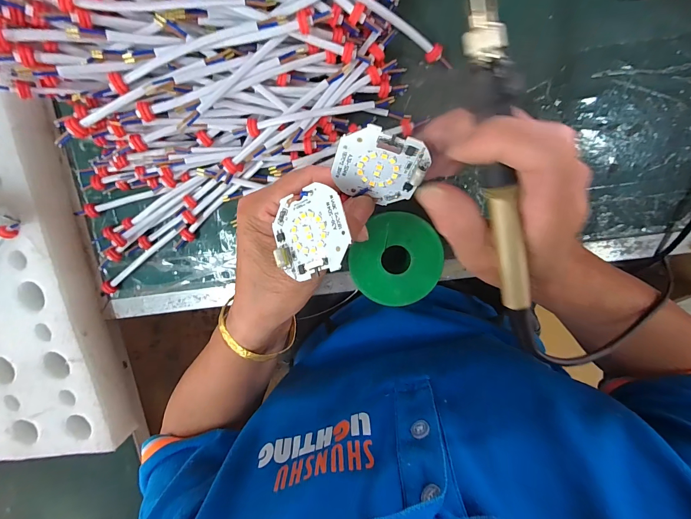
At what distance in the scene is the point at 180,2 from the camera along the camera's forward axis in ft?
0.707

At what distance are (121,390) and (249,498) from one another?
23.7 centimetres

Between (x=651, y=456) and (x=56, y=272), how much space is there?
459 mm

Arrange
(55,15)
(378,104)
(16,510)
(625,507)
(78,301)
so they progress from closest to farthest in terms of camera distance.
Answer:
(625,507) → (55,15) → (378,104) → (78,301) → (16,510)

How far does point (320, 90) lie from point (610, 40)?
0.776 feet

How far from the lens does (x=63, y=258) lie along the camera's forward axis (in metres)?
0.310

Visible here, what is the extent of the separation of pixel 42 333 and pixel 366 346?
306 mm

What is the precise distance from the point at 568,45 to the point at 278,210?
0.274 metres

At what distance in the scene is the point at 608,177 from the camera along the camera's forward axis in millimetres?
287

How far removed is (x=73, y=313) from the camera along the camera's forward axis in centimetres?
31.3

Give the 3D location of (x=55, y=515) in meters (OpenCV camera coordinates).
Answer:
(-0.396, 0.348, 0.455)

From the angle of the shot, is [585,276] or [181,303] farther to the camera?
[181,303]

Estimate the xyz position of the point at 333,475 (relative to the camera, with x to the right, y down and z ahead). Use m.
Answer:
(-0.008, 0.134, 0.208)

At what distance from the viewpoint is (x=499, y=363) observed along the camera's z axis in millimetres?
264

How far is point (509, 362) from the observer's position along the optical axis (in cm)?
26.3

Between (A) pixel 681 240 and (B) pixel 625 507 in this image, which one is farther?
(A) pixel 681 240

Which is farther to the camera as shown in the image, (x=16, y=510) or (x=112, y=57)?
(x=16, y=510)

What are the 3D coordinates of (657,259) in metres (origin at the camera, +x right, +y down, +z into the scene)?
(0.274, 0.000, 0.293)

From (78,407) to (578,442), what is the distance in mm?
429

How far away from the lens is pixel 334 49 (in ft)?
0.811

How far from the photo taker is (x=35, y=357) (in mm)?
320

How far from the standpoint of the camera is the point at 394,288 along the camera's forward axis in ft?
0.807

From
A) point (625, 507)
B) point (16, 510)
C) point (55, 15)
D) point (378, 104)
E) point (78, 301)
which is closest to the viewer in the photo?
point (625, 507)
